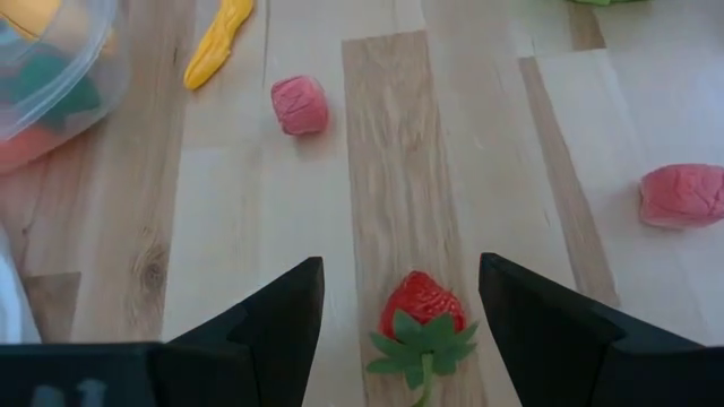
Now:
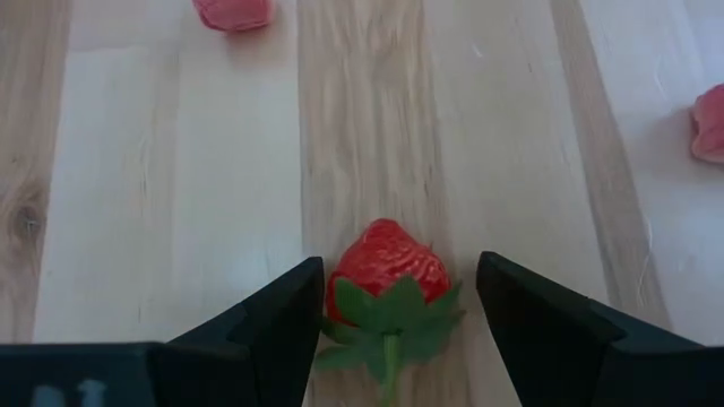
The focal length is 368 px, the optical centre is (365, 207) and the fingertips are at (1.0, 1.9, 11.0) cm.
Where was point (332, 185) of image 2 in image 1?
[376, 245]
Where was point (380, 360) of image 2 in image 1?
[419, 371]
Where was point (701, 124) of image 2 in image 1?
[645, 197]
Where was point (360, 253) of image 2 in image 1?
[403, 296]
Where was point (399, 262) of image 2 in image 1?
[431, 302]
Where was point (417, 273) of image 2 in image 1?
[443, 309]
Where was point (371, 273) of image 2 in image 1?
[411, 309]
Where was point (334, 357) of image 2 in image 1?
[380, 367]
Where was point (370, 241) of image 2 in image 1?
[409, 287]
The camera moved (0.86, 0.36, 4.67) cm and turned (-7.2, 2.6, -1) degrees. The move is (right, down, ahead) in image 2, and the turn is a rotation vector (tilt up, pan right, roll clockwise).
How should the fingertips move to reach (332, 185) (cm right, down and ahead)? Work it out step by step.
In image 1: (376, 245)
Lens distortion: small
Without the rotation = (376, 245) rotated by (7.2, -2.6, 1) degrees = (359, 199)
Parallax in x = 359 − 332 = 27 px
Pixels from centre = 359 − 365 = -6 px
Depth = (focal length × move right − pixels from centre × move ahead) ÷ parallax = (368 × 0.86 − (-6) × 4.67) ÷ 27 = (316.48 − (-28.02)) ÷ 27 = 344.5 ÷ 27 = 12.8 cm
Right of the camera = (x − centre x) × depth ÷ focal length = (332 − 365) × 12.8 ÷ 368 = -1.1 cm
Down from the camera = (y − centre y) × depth ÷ focal length = (185 − 207) × 12.8 ÷ 368 = -0.8 cm
Offset = (right, down, depth) − fingertips = (-1.1, -0.8, 12.8) − (1.0, 1.9, 11.0) = (-2.1, -2.7, 1.8) cm
Would the fingertips close on that exact spot? no
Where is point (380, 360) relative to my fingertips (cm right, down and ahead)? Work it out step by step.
In image 1: (419, 371)
Lens distortion: small
Without the rotation = (419, 371) rotated by (7.2, -2.6, 1) degrees = (398, 318)
Parallax in y = 318 − 360 = -42 px
Pixels from centre = 318 − 207 = 111 px
Depth = (focal length × move down − pixels from centre × move ahead) ÷ parallax = (368 × 0.36 − 111 × 4.67) ÷ (-42) = (132.48 − 518.37) ÷ (-42) = -385.89 ÷ (-42) = 9.2 cm
Right of the camera = (x − centre x) × depth ÷ focal length = (380 − 365) × 9.2 ÷ 368 = 0.4 cm
Down from the camera = (y − centre y) × depth ÷ focal length = (360 − 207) × 9.2 ÷ 368 = 3.8 cm
Offset = (right, down, depth) − fingertips = (0.4, 3.8, 9.2) − (1.0, 1.9, 11.0) = (-0.6, 1.9, -1.8) cm
Would the fingertips close on that exact spot? maybe
